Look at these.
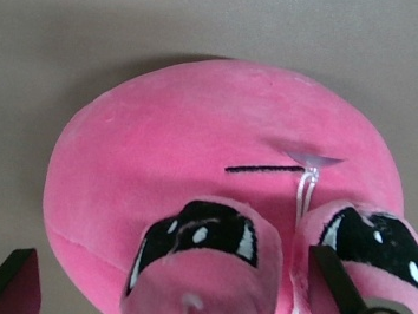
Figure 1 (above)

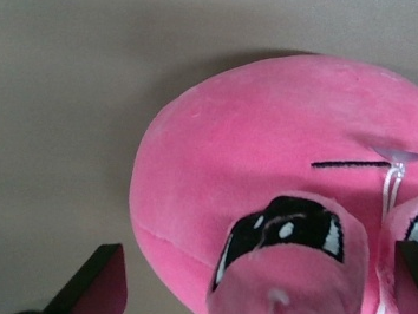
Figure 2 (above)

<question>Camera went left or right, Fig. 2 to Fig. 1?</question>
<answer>Right.</answer>
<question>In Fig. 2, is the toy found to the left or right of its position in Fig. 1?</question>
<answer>Right.</answer>
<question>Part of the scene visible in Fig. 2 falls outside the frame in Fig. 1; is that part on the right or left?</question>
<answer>Left.</answer>
